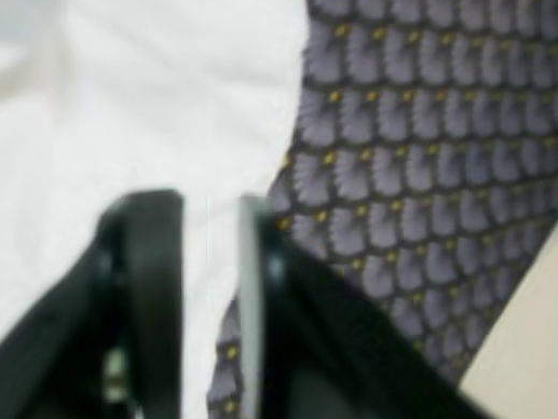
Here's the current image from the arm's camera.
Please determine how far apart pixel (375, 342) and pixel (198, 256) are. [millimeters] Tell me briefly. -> As the crow flies, pixel (375, 342) to pixel (198, 256) is 163 millimeters.
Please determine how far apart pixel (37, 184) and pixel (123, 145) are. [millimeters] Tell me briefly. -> As the crow flies, pixel (37, 184) to pixel (123, 145) is 34 millimeters.
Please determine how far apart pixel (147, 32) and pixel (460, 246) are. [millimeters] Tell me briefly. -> As the crow flies, pixel (147, 32) to pixel (460, 246) is 239 millimeters.
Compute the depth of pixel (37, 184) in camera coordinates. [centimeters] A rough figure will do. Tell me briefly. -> Seen from the camera, pixel (37, 184) lies at a depth of 19 centimeters.
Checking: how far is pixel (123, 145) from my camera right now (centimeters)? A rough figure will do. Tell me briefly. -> The camera is separated from pixel (123, 145) by 21 centimeters.
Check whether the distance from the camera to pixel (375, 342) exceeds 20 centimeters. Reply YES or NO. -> NO
